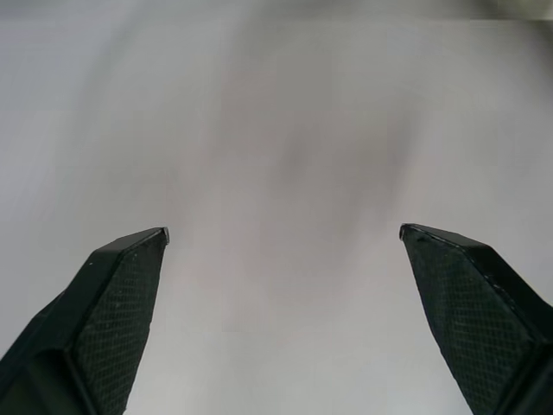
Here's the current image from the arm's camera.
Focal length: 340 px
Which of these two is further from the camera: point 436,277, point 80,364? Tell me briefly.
Between point 436,277 and point 80,364, the greater distance from the camera belongs to point 436,277.
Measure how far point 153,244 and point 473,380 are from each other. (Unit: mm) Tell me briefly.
A string stretched from point 153,244 to point 473,380 would measure 80 mm.
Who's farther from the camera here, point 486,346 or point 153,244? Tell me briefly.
As for point 486,346 and point 153,244, the farther away is point 153,244.
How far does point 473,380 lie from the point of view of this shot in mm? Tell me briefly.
The depth of point 473,380 is 69 mm.
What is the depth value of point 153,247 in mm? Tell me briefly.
Seen from the camera, point 153,247 lies at a depth of 90 mm.
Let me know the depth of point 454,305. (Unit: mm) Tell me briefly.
The range from the camera to point 454,305 is 76 mm.
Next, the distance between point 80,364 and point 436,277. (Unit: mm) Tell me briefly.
In the real scene, point 80,364 and point 436,277 are separated by 78 mm, point to point.
